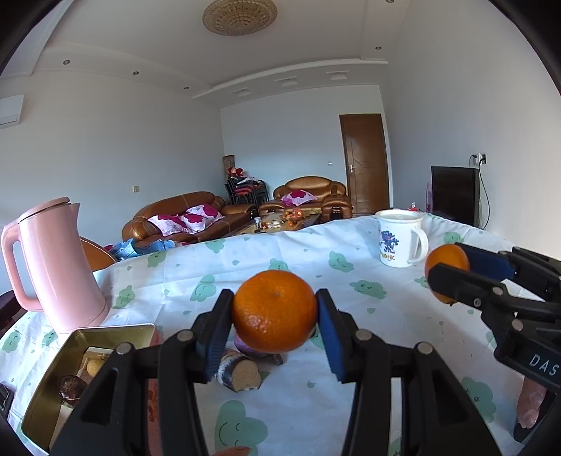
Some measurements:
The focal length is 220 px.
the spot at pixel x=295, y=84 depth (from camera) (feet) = 11.3
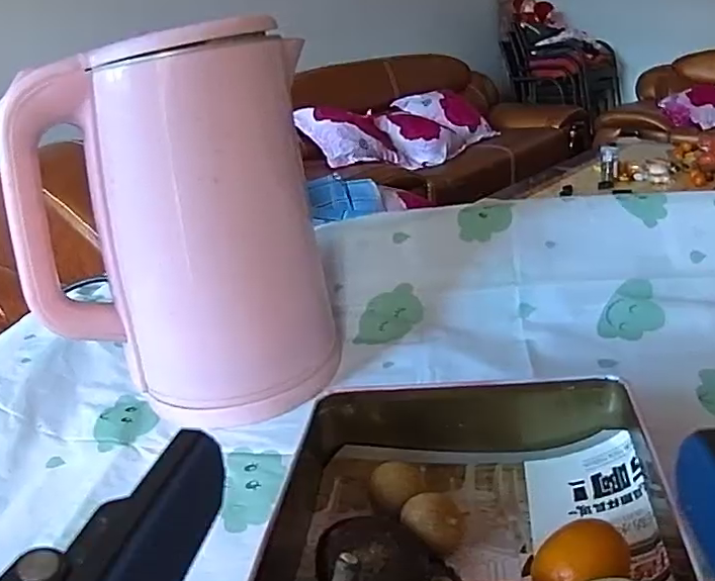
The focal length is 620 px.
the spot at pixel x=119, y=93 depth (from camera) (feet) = 1.0
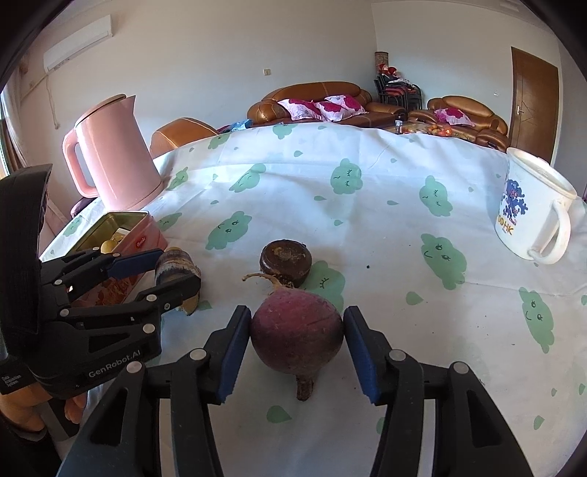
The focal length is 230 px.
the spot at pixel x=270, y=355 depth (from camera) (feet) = 0.3
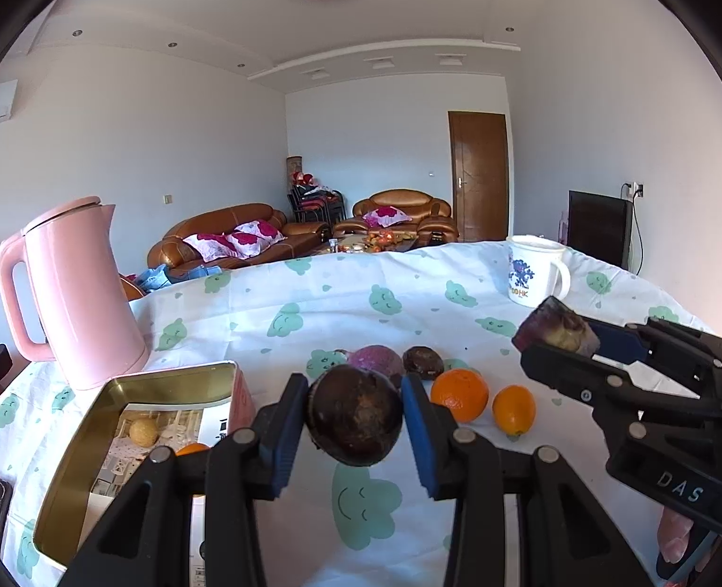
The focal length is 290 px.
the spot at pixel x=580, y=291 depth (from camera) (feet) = 1.3
